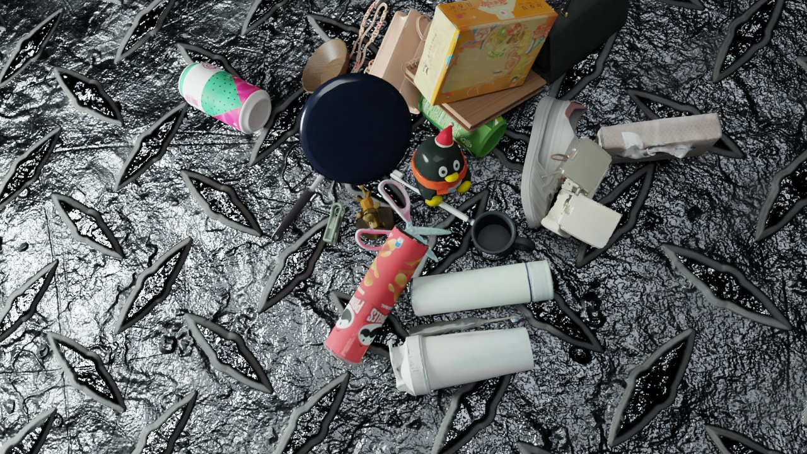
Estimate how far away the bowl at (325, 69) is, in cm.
109.5
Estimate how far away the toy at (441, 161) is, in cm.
98.7
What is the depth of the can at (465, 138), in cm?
101.6
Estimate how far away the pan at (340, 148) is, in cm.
102.5
